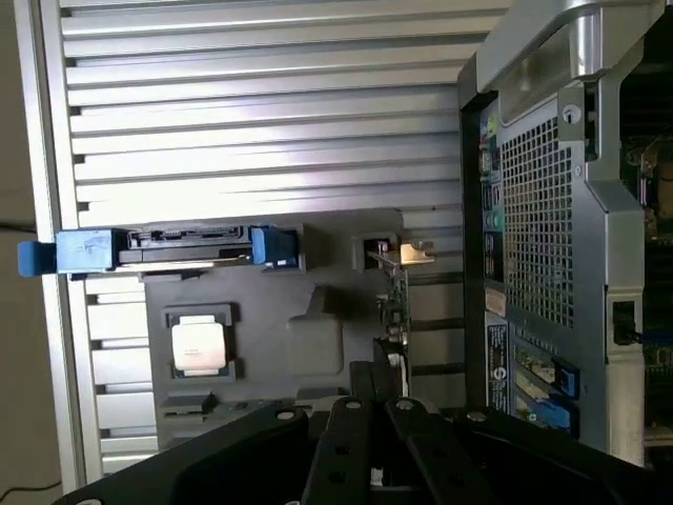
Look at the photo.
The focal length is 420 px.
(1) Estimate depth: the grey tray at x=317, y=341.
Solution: ~8.0in
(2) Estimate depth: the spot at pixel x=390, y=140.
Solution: ~13.3in
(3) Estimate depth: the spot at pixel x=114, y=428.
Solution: ~13.9in
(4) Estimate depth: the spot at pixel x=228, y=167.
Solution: ~13.4in
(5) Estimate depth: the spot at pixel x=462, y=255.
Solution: ~13.6in
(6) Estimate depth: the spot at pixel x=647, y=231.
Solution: ~13.0in
